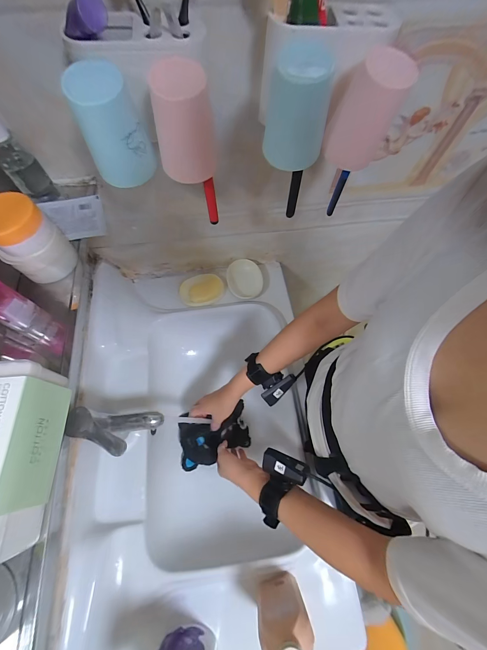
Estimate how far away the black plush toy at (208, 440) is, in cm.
62.4
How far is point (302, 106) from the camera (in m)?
0.292
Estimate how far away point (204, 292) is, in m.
0.715
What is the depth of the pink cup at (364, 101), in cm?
34.3
